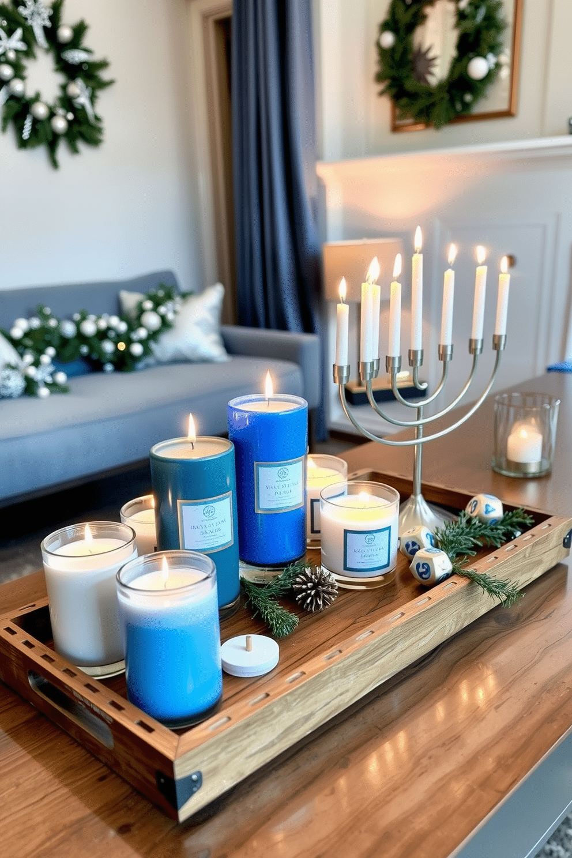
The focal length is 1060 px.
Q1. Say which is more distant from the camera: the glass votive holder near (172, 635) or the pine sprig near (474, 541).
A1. the pine sprig

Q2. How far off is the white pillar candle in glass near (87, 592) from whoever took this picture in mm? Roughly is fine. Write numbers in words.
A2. seven hundred thirty-six millimetres

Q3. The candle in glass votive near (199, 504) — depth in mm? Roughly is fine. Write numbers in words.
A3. seven hundred seventy-one millimetres

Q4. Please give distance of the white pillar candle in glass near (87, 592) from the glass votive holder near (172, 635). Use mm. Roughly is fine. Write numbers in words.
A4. eighty-five millimetres

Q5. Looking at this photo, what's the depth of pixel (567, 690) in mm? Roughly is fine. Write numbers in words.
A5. seven hundred seventy millimetres

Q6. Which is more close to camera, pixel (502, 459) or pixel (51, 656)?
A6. pixel (51, 656)

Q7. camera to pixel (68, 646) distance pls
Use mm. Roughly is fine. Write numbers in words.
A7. seven hundred fifty-six millimetres

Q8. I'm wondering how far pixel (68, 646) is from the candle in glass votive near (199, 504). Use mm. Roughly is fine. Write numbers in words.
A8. one hundred thirty-seven millimetres

